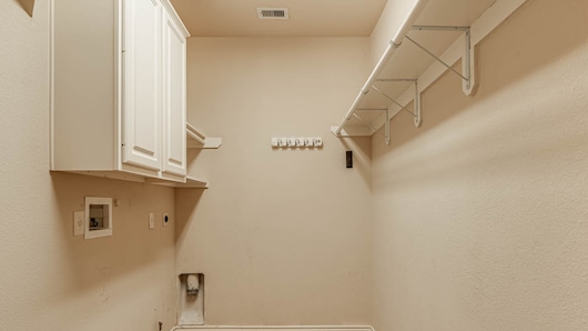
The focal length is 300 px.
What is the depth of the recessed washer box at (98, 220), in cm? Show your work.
Opposite edges: (97, 197), (97, 237)
Real size ≈ 22.3 cm
Apparent size = 237 − 197 = 40 px
Distance from the camera = focal length × real size / apparent size = 300 × 22.3 / 40 = 167.2 cm
